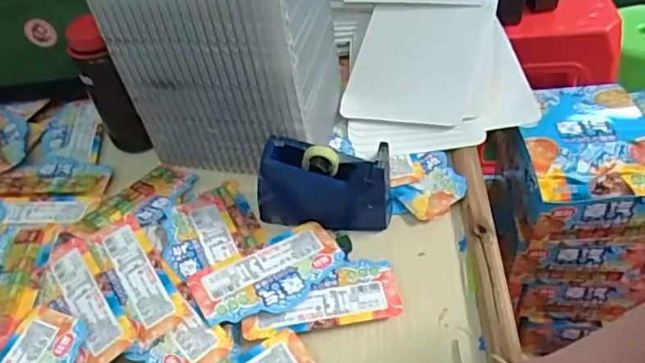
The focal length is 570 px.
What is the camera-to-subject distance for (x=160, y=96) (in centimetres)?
59.1

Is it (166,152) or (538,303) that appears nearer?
(166,152)

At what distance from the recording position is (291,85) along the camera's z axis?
54.6cm

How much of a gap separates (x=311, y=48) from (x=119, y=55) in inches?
8.75

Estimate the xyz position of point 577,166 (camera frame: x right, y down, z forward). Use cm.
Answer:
(29.0, -1.7, 65.3)

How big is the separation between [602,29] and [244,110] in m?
0.815

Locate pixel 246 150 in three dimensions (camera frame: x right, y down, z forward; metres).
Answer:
(-0.086, -0.035, 0.631)

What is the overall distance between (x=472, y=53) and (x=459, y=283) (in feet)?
1.352

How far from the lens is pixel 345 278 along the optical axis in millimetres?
543

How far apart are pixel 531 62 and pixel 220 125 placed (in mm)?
718

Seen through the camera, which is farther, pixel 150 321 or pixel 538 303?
pixel 538 303

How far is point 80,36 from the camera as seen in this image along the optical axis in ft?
1.962

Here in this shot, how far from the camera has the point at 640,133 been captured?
0.676 metres

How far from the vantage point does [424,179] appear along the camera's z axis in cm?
61.9

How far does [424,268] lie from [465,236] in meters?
0.054

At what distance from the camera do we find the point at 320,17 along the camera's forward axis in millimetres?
656

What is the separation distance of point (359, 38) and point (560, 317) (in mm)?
486

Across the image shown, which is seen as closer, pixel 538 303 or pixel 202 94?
pixel 202 94

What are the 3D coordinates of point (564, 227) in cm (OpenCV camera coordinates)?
(27.8, 5.4, 66.0)

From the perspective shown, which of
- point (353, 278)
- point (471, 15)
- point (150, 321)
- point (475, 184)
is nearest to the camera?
point (150, 321)

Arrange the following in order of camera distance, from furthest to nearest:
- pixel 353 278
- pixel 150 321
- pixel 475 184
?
pixel 475 184
pixel 353 278
pixel 150 321

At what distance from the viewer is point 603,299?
0.768m

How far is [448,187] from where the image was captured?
1.982ft
